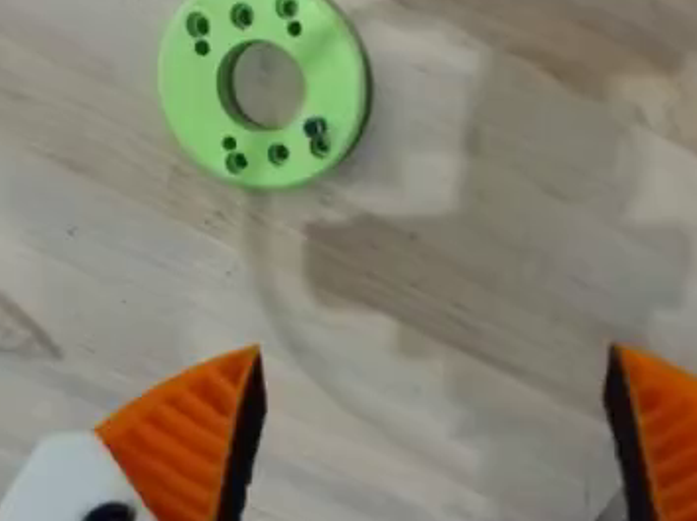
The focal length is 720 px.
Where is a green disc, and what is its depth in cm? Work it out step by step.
Pixel: (327, 128)
Edges: (160, 88), (367, 88)
Span in pixels = 367 − 160 = 207 px
Actual span ≈ 8.8 cm
Distance = focal length × actual span / span in pixels = 720 × 8.8 / 207 = 30.6 cm
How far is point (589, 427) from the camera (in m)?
0.39
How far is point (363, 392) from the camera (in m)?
0.38
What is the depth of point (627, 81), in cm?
32.7
